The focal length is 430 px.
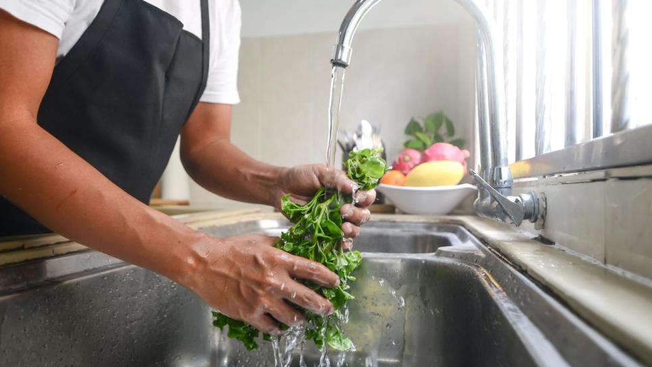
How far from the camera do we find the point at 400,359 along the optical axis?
0.77 meters

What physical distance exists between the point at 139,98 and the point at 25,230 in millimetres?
294

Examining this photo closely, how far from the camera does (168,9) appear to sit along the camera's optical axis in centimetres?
84

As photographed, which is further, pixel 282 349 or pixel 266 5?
pixel 266 5

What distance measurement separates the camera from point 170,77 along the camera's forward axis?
866mm

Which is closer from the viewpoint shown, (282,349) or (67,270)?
(67,270)

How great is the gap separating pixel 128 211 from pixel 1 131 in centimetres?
15

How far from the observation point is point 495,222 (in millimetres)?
1098

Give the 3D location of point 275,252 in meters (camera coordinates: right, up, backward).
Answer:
(-0.06, -0.08, -0.48)

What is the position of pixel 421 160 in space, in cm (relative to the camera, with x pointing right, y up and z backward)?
(35, 9, -161)

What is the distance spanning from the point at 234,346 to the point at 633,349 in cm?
71

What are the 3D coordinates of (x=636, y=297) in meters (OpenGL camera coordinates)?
(0.24, -0.09, -0.34)

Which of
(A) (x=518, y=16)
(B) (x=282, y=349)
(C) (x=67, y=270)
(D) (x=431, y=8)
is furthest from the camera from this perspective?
(D) (x=431, y=8)

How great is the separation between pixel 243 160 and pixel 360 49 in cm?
116

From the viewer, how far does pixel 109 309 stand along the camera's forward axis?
615mm

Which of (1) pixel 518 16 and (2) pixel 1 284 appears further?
(1) pixel 518 16

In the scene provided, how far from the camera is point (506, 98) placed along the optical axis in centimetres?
109

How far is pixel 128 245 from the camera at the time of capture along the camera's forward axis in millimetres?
474

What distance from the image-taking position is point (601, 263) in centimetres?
48

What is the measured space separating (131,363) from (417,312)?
0.46 metres

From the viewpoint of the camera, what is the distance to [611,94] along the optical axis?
51 centimetres

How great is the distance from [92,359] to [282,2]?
5.74 ft

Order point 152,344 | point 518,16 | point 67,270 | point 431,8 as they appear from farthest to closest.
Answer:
point 431,8 → point 518,16 → point 152,344 → point 67,270
